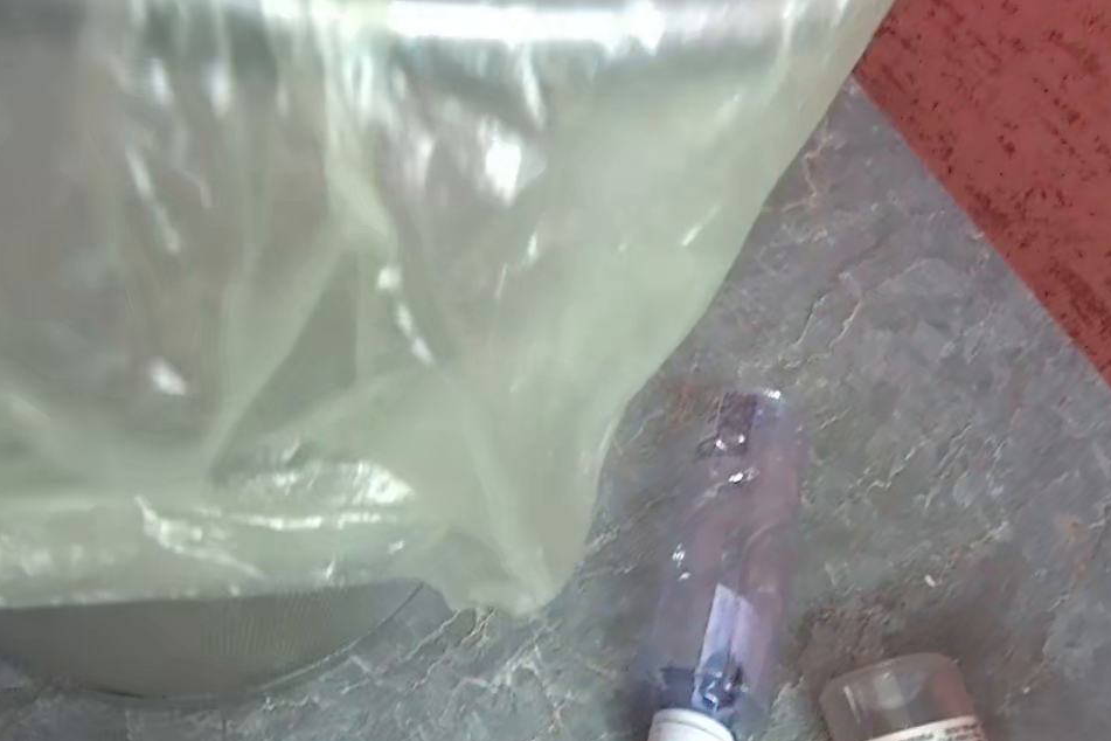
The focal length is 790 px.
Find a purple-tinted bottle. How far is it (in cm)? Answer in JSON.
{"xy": [719, 614], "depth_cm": 31.5}
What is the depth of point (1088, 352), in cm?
64.9
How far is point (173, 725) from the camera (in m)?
0.282
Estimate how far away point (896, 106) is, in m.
0.753
